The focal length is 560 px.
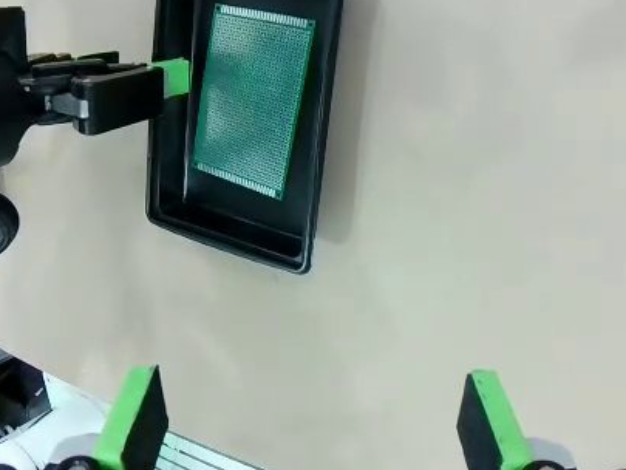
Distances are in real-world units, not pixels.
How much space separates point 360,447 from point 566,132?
26.4 centimetres

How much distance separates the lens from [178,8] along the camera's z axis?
351 millimetres

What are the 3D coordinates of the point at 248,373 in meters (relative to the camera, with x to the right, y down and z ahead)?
(-0.051, 0.110, 0.428)

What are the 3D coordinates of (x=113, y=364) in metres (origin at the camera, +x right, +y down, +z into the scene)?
(-0.201, 0.131, 0.525)

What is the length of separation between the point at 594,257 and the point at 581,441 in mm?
120

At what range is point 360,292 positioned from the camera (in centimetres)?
35.8

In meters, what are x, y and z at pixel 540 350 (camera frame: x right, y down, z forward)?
(0.134, 0.068, 0.304)

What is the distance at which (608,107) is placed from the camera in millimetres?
253

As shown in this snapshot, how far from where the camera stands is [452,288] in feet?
1.07

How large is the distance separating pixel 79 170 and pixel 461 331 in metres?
0.36

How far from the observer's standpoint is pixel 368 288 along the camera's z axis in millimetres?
354

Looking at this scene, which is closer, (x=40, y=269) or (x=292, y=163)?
(x=292, y=163)

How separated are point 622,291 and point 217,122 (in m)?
0.28

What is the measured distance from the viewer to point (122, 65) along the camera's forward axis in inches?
11.51

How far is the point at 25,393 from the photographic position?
2.31m

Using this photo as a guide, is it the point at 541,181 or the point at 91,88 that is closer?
the point at 91,88

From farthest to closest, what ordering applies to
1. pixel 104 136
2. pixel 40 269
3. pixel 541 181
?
1. pixel 40 269
2. pixel 104 136
3. pixel 541 181

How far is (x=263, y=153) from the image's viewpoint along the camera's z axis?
36.7 centimetres

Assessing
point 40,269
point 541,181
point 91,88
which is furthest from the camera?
point 40,269

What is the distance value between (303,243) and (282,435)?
184mm

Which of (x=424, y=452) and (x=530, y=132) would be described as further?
(x=424, y=452)

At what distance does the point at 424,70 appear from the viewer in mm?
299

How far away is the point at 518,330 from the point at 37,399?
2477 mm
